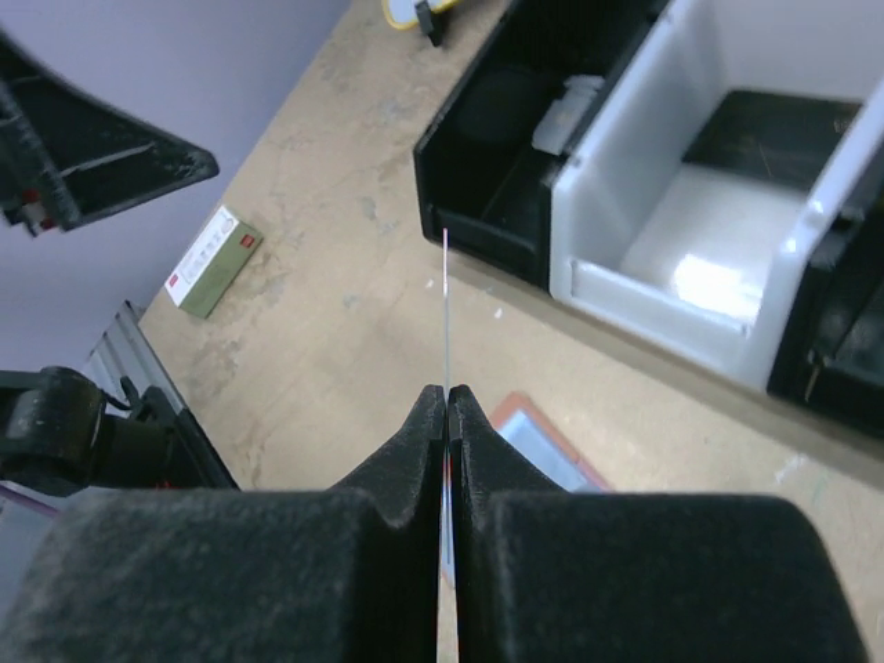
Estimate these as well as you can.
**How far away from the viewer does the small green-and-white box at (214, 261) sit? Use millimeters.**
approx. 560 millimeters

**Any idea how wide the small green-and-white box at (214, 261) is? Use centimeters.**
approx. 6.1 centimeters

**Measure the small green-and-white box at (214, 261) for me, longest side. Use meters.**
approx. 0.112 meters

